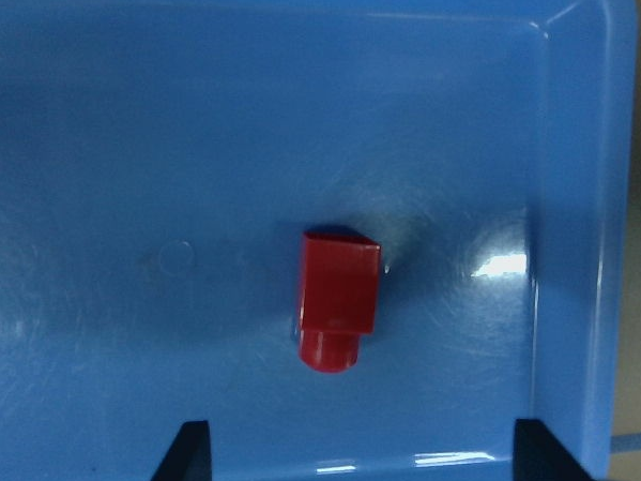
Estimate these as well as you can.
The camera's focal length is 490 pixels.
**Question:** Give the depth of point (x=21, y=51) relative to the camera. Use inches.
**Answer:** roughly 8 inches

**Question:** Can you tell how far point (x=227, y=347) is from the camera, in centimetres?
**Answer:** roughly 23 centimetres

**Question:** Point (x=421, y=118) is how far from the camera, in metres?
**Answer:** roughly 0.23 metres

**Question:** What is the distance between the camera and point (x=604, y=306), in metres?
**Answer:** roughly 0.22 metres

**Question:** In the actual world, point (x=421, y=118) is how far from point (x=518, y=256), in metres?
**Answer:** roughly 0.08 metres

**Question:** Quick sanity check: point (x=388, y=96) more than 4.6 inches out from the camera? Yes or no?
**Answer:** yes

